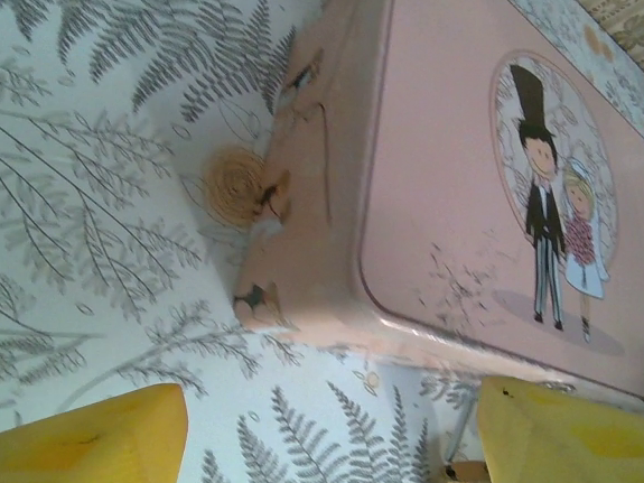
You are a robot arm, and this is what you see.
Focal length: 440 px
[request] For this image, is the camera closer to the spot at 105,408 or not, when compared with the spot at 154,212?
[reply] Yes
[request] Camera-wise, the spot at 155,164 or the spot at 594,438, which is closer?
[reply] the spot at 594,438
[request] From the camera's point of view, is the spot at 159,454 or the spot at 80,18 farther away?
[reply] Farther: the spot at 80,18
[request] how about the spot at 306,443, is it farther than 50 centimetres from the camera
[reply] No
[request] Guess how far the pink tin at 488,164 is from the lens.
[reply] It's about 17.2 centimetres away.
